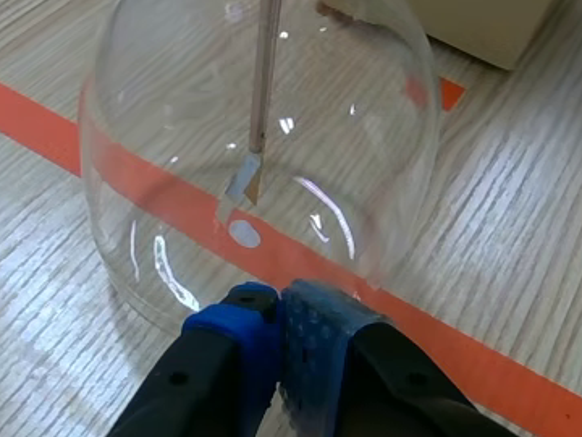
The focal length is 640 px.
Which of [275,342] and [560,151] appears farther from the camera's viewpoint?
[560,151]

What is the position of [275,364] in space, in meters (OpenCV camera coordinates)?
(-0.003, 0.029, 0.122)

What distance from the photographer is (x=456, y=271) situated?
0.219 meters

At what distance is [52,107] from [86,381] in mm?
116

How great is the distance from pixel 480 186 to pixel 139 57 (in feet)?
0.502

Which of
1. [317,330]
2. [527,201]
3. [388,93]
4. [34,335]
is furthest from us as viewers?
[527,201]

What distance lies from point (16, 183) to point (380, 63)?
0.136 m

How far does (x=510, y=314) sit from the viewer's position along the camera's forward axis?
211 millimetres

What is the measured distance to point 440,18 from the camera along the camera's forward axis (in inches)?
11.35

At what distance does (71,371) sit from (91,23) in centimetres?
16.4

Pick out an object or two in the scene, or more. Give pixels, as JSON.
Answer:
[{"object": "glass flask", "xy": [256, 157]}]

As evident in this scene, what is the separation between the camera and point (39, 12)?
276 mm

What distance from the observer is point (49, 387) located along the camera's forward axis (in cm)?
17.1

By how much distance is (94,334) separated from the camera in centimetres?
18.4

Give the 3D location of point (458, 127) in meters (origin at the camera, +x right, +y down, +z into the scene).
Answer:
(0.066, -0.036, 0.266)

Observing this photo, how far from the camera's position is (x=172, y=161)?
138mm

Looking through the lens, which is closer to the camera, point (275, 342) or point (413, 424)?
point (413, 424)

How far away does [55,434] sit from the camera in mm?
163
